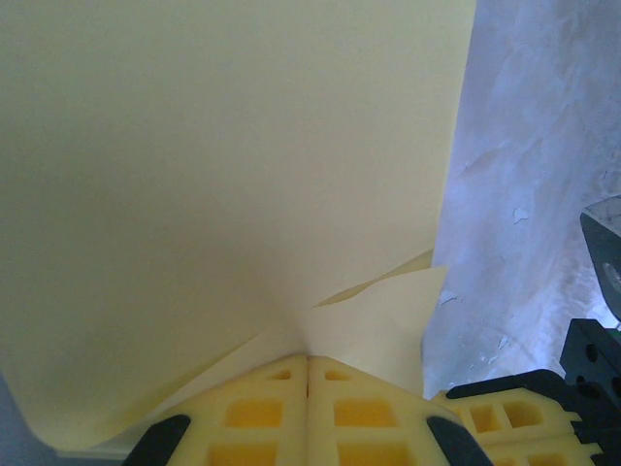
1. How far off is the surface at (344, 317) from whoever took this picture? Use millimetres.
97 mm
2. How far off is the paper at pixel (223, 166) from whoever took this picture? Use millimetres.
64 mm
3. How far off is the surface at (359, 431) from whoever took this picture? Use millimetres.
60 mm
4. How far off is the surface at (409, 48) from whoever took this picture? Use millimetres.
85 mm
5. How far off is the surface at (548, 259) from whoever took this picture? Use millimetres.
198 mm
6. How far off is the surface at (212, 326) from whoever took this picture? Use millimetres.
72 mm
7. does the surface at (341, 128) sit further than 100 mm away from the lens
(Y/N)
N
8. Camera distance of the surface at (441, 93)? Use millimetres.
97 mm
